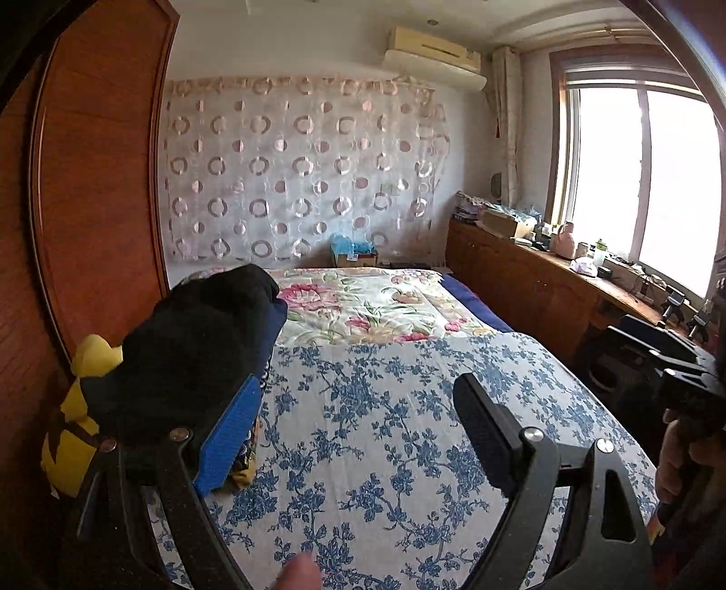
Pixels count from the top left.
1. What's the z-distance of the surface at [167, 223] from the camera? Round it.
67 inches.
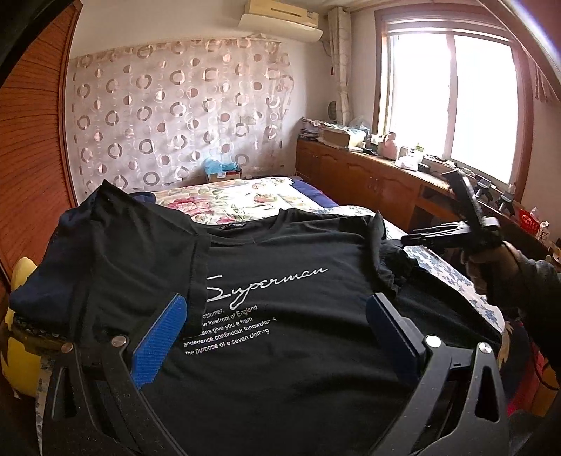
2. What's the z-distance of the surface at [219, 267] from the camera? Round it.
11 inches.
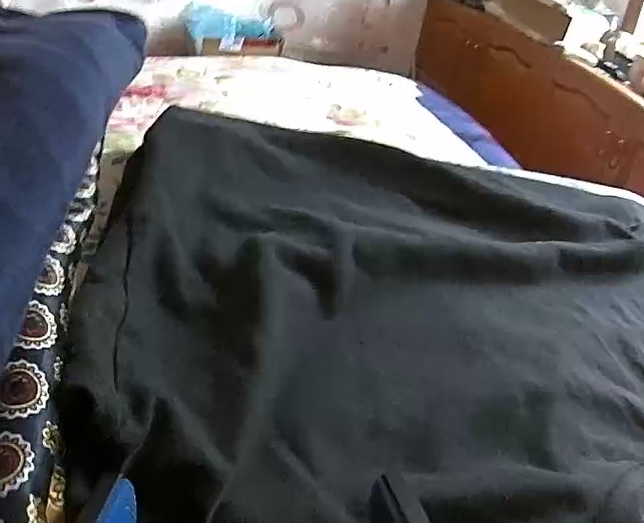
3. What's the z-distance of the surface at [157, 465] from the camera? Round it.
5 inches.
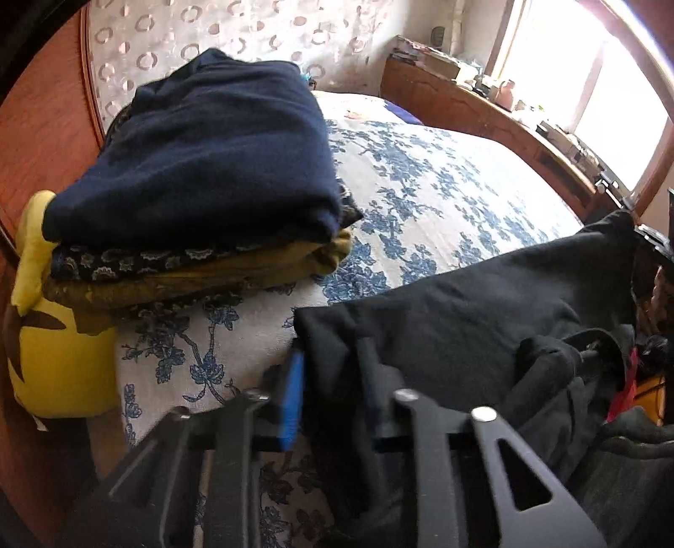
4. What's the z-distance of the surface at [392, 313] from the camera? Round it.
5 inches.
